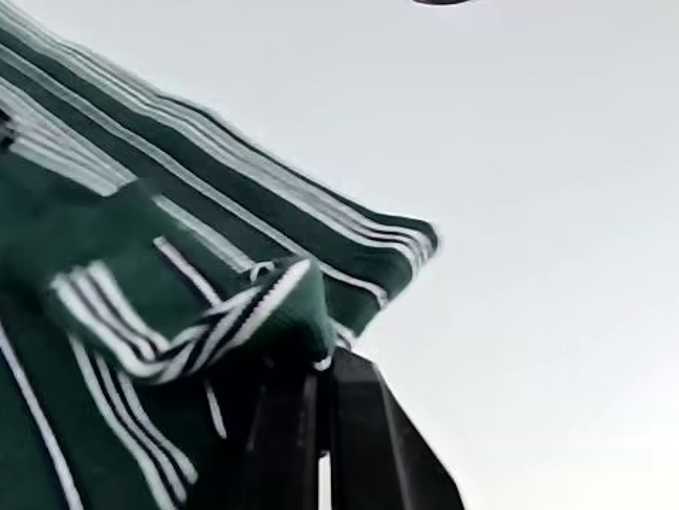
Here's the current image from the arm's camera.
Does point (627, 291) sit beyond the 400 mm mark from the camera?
no

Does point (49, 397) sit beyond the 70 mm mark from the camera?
yes

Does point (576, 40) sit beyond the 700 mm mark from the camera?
no

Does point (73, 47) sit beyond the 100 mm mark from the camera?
yes

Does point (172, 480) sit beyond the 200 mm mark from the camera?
no

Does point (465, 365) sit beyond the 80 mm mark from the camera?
yes

